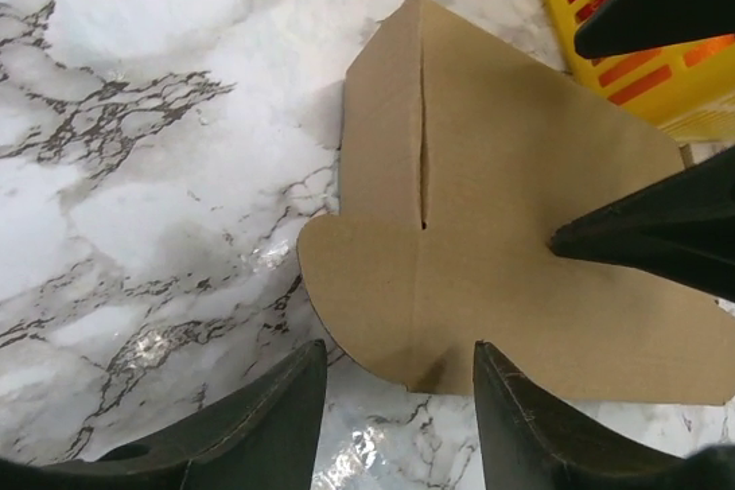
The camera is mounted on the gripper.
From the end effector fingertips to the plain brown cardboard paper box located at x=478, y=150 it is 8 cm.
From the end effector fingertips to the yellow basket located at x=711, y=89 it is 23 cm.
